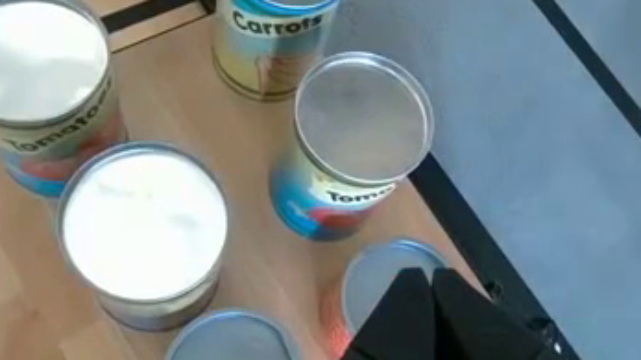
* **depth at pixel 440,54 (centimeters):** 166
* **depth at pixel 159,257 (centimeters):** 24
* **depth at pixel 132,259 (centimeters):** 24
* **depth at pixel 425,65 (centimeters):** 163
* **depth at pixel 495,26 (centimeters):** 174
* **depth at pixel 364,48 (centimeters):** 161
